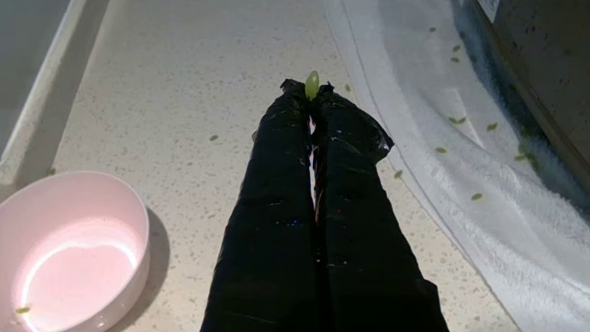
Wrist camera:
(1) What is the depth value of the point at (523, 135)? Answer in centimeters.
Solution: 39.4 centimeters
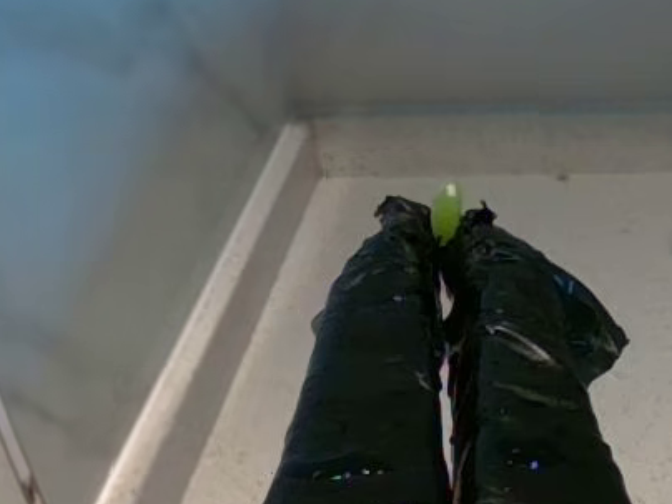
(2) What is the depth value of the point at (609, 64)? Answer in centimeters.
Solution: 67.1 centimeters
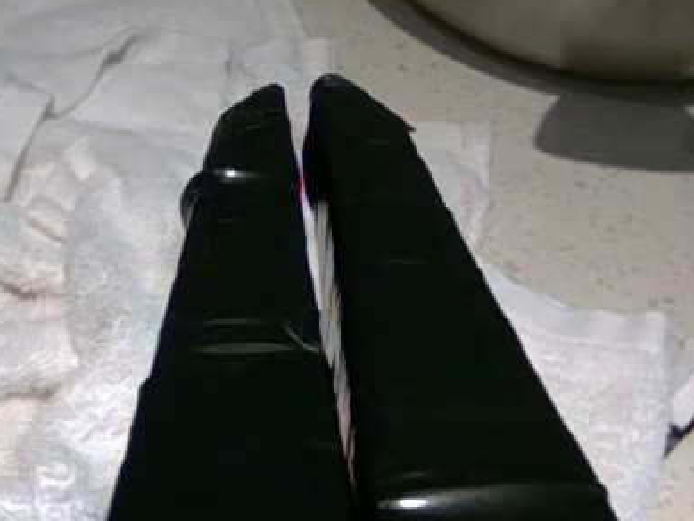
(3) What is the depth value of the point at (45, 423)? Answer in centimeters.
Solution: 30.1 centimeters
